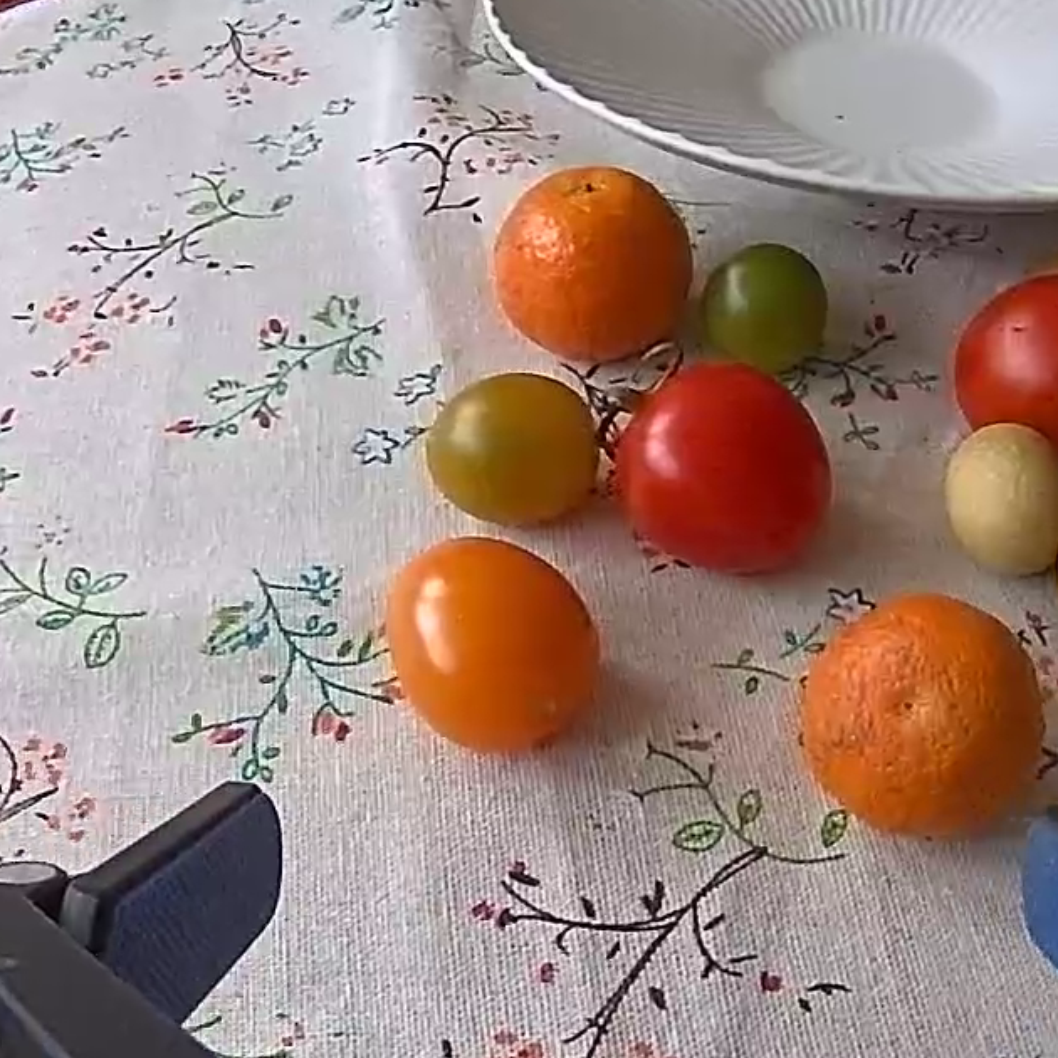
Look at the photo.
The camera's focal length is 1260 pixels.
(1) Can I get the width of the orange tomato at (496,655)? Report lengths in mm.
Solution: 32mm
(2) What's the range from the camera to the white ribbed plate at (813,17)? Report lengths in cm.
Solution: 34cm
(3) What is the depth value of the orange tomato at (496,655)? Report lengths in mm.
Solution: 188mm
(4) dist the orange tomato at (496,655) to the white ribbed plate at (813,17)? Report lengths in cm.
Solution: 24cm
